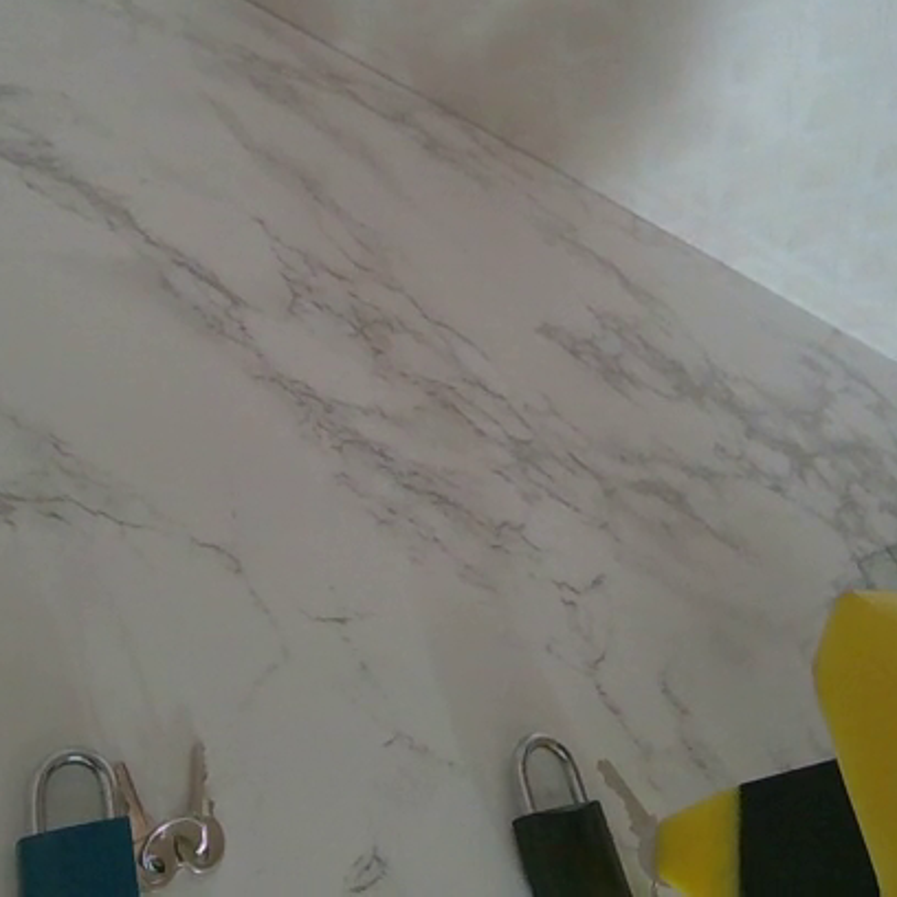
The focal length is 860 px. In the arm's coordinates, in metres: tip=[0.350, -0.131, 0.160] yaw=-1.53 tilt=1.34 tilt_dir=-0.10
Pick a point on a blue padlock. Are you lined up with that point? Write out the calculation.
Blue padlock: at (82, 858)
Spot straight below the gripper: below the image
Error right in the image ≈ 0.004 m
Error up in the image ≈ 0.008 m
Image right, in the arm's axes = (cos(yaw), sin(yaw)) = (cos(-1.53), sin(-1.53)) = (0.041, -0.999)
Image up, in the arm's axes = (-sin(yaw), cos(yaw)) = (0.999, 0.041)
Move = error right × image right + error up × image up = 0.004 × (0.041, -0.999) + 0.008 × (0.999, 0.041) = (0.008, -0.004) m
New position = tip + move = (0.350, -0.131) + (0.008, -0.004) = (0.358, -0.135) m
Length of the move = √(0.008² + (-0.004)²) = 0.009 m
Lined up (within 0.02 m)? 0.009 < 0.02, so yes
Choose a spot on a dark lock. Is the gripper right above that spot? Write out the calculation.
Dark lock: at (566, 847)
Spot straight below the gripper: below the image
Error right in the image ≈ 0.142 m
Error up in the image ≈ 0.031 m
Image right, in the arm's axes = (cos(yaw), sin(yaw)) = (cos(-1.53), sin(-1.53)) = (0.041, -0.999)
Image up, in the arm's axes = (-sin(yaw), cos(yaw)) = (0.999, 0.041)
Move = error right × image right + error up × image up = 0.142 × (0.041, -0.999) + 0.031 × (0.999, 0.041) = (0.037, -0.141) m
New position = tip + move = (0.350, -0.131) + (0.037, -0.141) = (0.387, -0.272) m
Length of the move = √(0.037² + (-0.141)²) = 0.146 m
Lined up (within 0.02 m)? 0.146 ≥ 0.02, so no
